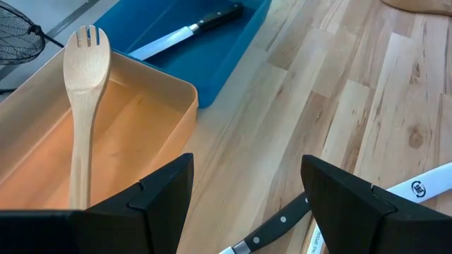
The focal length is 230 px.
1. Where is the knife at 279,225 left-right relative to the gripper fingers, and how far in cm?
4.4 centimeters right
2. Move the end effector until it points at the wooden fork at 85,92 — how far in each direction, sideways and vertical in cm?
17.4 centimeters left, 0.6 centimeters up
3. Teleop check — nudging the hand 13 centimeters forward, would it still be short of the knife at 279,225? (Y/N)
N
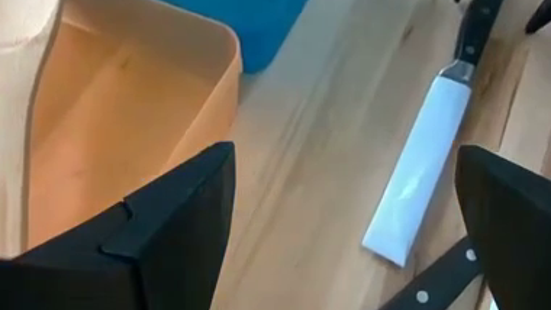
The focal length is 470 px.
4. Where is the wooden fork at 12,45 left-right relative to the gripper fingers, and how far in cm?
17.9 centimeters left
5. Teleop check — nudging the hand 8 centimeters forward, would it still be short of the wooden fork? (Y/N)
Y
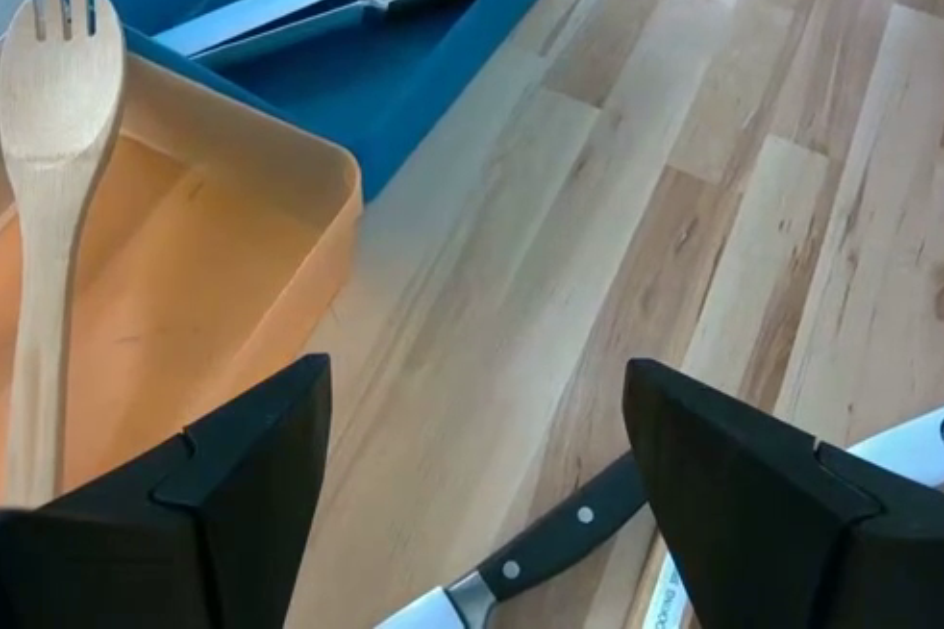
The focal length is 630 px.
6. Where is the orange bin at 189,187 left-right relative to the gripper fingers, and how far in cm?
13.4 centimeters left
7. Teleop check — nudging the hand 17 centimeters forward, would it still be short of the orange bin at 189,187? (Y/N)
Y
